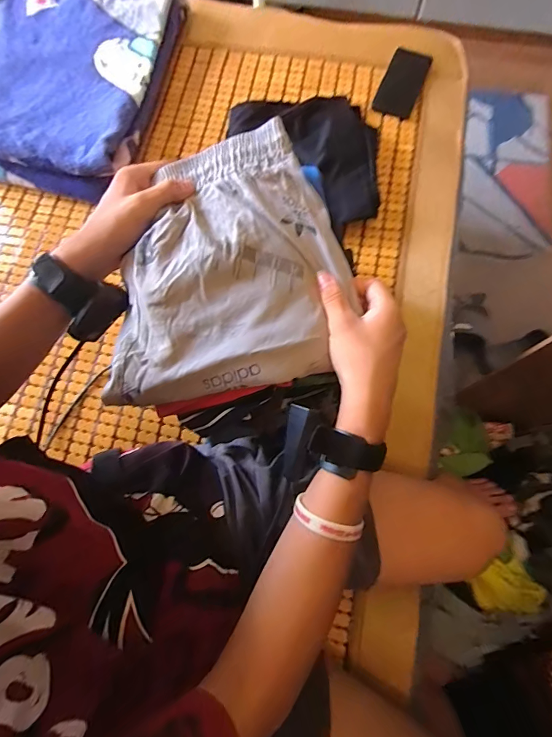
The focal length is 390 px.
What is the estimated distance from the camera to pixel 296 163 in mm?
390

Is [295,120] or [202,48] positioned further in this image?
[202,48]

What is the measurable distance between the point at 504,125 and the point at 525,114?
124 millimetres

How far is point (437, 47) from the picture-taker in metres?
0.79

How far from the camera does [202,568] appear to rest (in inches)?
16.79

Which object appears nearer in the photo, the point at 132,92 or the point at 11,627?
the point at 11,627

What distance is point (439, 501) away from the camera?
498mm

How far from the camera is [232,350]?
0.35 metres

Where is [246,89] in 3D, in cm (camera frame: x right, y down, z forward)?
(-5.9, -56.1, 78.5)

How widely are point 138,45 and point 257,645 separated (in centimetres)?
98.5

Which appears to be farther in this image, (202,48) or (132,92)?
(202,48)

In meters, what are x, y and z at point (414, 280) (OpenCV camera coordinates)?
(0.236, -0.149, 0.665)

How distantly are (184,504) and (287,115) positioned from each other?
687 mm

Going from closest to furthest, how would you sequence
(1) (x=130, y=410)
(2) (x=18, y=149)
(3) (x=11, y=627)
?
(3) (x=11, y=627) → (1) (x=130, y=410) → (2) (x=18, y=149)

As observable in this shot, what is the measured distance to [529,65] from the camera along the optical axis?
1.57 meters

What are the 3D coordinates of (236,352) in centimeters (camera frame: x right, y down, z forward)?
(-3.4, -1.4, 34.5)

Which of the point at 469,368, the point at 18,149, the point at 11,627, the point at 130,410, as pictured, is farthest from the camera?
the point at 469,368

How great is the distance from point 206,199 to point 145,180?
83mm

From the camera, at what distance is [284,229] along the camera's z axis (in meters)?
0.39

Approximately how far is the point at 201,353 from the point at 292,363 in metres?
0.08

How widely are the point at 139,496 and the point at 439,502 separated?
0.37 meters

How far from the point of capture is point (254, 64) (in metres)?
0.79

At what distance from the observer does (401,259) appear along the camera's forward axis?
671 mm
